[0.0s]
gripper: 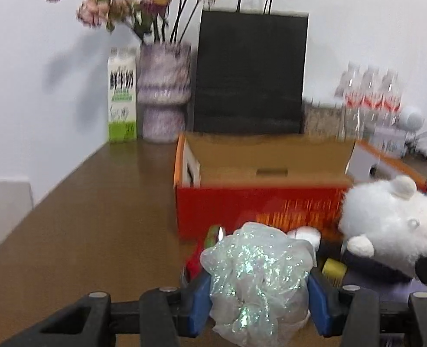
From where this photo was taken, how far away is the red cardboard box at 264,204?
Approx. 35.9 cm
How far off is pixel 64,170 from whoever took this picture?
Approx. 96.3 cm
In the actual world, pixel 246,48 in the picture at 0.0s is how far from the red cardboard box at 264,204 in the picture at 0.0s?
Approx. 49.3 cm
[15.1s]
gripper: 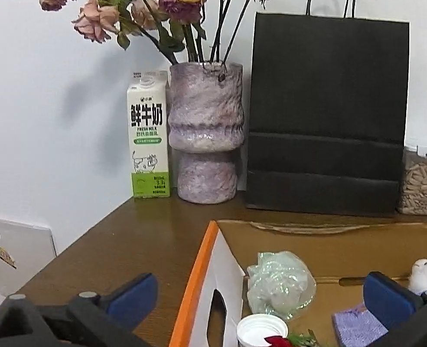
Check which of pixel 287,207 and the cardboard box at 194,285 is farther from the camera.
Pixel 287,207
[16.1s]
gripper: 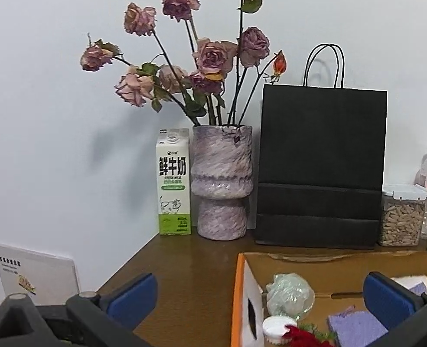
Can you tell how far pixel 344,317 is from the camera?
Approx. 36.4 cm
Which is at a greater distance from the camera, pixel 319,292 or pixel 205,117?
Pixel 205,117
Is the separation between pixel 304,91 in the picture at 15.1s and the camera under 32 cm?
No
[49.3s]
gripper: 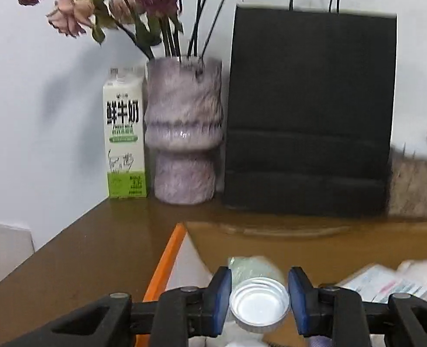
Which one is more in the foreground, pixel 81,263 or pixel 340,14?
Pixel 81,263
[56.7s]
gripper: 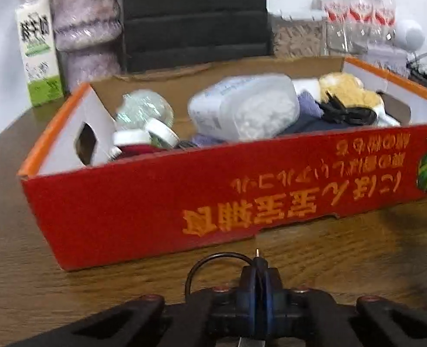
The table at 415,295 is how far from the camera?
Approx. 15.1 cm
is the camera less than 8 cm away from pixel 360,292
No
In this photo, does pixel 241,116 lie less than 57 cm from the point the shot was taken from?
Yes
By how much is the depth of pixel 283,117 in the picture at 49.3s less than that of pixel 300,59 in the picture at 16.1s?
22.0 cm
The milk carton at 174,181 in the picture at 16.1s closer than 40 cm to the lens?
No
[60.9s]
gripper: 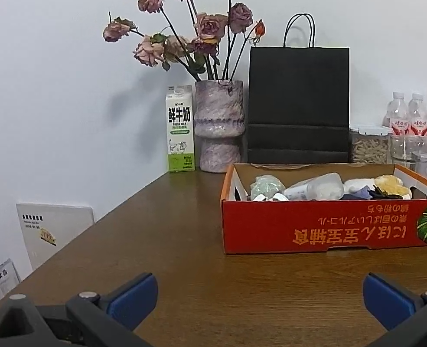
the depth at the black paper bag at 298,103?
Approx. 77.9 cm
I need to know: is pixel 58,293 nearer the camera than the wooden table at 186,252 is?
Yes
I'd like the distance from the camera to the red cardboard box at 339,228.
Approx. 38.0 cm
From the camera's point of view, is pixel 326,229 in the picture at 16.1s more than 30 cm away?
Yes
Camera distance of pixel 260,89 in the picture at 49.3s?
Approx. 48.1 cm
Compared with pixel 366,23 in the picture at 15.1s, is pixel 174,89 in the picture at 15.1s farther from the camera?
Yes
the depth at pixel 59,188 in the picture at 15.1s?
Approx. 79.9 cm
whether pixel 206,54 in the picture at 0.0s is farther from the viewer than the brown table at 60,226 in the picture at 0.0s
Yes
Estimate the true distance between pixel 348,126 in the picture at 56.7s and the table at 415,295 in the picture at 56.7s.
Approx. 15.7 cm
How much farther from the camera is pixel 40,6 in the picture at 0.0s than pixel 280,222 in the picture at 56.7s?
58.8 cm
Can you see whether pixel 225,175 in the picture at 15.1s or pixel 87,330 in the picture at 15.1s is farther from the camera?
Pixel 225,175 in the picture at 15.1s
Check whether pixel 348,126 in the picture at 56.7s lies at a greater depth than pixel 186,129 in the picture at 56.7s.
No
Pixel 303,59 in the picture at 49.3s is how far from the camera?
Approx. 45.7 cm
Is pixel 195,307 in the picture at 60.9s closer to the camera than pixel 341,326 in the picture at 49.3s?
No
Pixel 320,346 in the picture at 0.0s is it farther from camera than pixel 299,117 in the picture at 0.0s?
No
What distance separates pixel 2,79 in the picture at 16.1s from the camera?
Approx. 92.1 cm
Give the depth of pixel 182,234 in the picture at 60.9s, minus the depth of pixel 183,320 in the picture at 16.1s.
8.1 cm
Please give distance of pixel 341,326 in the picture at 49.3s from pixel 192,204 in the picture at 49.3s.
Approx. 48.5 cm
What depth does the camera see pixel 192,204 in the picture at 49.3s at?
Approx. 55.2 cm
